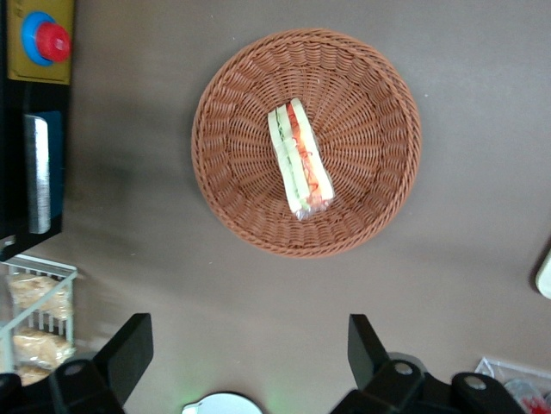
Q: Where in the image do you see a sandwich, and how far from the camera (in inches)?
A: column 300, row 159, 16 inches
Q: How far does the spot at pixel column 126, row 103 lie from the point of view of this shot in inches? Round it.
A: 19 inches
Q: Say the depth of the spot at pixel column 427, row 111. Answer in inches. Round it.
A: 18 inches
Q: At what distance from the camera does the basket at column 370, row 129 appear in inches? Round it.
A: 18 inches
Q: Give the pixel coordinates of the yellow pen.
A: not in frame
